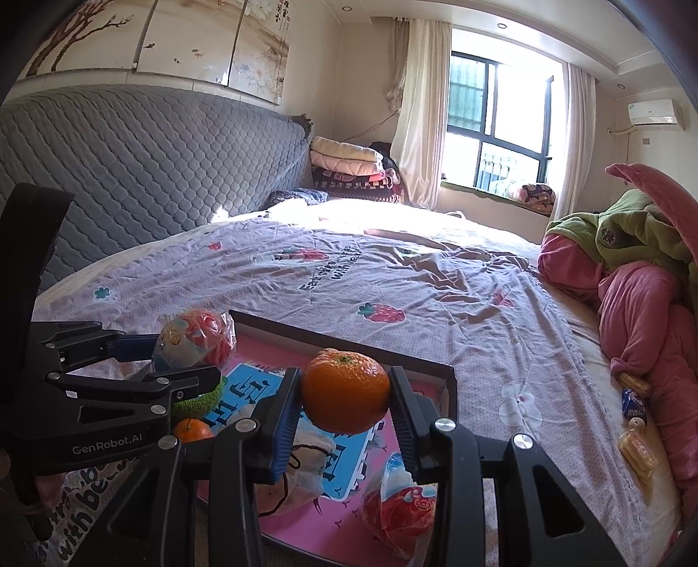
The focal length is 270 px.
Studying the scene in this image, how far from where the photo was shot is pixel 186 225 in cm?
81.9

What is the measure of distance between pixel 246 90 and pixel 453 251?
1.493 metres

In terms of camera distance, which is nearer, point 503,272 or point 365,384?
point 365,384

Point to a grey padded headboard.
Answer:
(130, 173)

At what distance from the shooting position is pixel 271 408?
0.086 meters

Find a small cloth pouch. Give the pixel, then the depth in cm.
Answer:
[290,484], 14.3 cm

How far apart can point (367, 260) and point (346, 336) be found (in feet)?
0.985

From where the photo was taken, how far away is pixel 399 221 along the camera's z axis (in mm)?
1036

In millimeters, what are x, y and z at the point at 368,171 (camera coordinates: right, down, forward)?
(157, -942, 1713)

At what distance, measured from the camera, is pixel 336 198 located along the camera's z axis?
167.3 centimetres

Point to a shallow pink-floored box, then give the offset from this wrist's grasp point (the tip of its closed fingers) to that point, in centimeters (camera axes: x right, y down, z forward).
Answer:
(430, 370), offset (9.4, 3.7, 15.8)

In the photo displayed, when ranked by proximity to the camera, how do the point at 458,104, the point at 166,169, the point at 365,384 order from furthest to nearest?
1. the point at 458,104
2. the point at 166,169
3. the point at 365,384

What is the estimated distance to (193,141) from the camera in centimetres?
74.8

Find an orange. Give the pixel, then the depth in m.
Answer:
(344, 394), 0.098 m

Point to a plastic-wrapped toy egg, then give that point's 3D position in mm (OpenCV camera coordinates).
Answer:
[196,338], at (-94, 21, 150)

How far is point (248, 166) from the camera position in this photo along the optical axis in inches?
43.00

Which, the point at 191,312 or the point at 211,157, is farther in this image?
the point at 211,157

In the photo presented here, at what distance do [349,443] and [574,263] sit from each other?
834 mm

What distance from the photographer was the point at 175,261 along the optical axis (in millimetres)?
536

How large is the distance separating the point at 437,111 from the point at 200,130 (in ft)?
7.250

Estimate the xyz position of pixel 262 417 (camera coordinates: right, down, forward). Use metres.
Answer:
(-0.028, 0.037, 0.081)

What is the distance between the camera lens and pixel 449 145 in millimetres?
2760
